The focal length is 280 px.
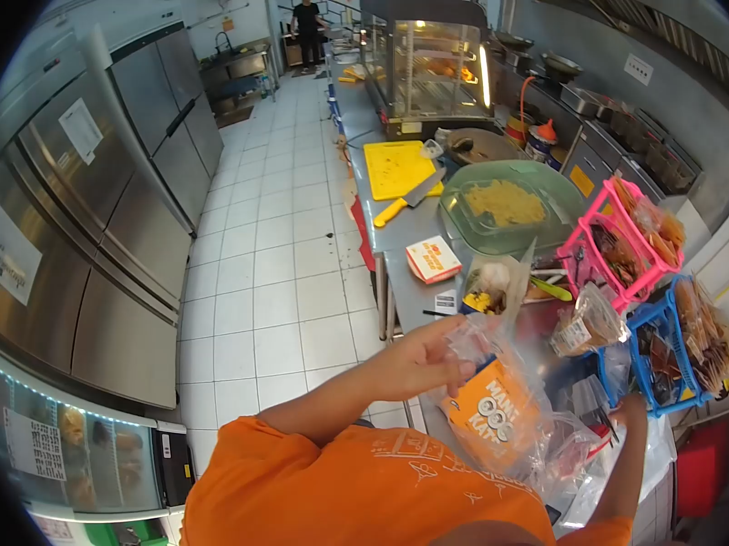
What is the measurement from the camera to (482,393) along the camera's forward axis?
20.27 inches

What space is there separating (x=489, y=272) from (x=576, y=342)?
0.961 ft

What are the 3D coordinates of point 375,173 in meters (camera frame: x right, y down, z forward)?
(0.036, -0.362, 0.968)

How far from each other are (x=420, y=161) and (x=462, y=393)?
31.85 inches

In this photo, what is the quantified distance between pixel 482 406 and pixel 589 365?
37.2cm

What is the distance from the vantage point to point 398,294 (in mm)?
722

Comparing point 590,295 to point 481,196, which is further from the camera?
point 481,196

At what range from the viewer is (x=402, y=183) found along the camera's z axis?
2.978 feet

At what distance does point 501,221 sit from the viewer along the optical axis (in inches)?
30.83

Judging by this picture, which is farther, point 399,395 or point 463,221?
point 463,221

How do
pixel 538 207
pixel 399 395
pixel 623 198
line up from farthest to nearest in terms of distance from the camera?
1. pixel 538 207
2. pixel 623 198
3. pixel 399 395

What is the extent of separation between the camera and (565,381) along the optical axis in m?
0.609

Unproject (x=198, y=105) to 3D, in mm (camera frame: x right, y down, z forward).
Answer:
(-1578, -1539, 1907)

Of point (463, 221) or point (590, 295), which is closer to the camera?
point (590, 295)

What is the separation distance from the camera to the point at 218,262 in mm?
1939

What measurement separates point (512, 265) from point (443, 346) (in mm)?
532

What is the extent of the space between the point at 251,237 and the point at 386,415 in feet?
5.169

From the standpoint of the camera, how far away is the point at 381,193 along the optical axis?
0.901m

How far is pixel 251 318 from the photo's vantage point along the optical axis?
1665mm

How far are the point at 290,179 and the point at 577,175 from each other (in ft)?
7.834

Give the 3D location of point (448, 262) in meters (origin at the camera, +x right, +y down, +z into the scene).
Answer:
(0.214, -0.028, 0.690)

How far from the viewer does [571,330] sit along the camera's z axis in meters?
0.524

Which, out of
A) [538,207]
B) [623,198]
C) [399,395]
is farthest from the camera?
[538,207]
